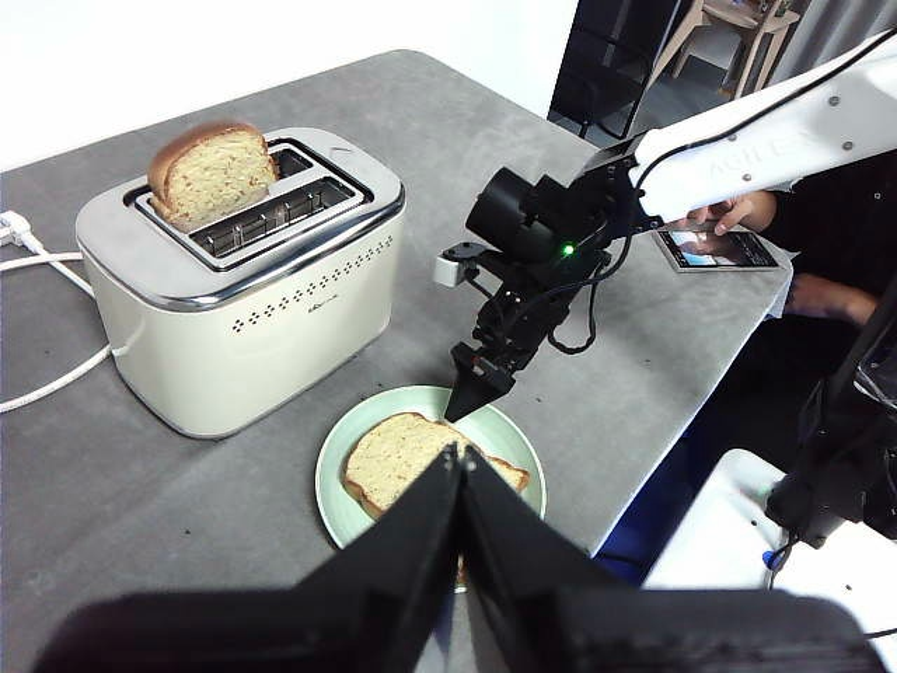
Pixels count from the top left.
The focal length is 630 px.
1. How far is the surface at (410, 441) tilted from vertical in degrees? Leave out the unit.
82
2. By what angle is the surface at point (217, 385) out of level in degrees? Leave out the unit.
88
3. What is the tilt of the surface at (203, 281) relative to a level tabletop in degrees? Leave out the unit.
1
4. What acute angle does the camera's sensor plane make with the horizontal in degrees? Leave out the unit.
44
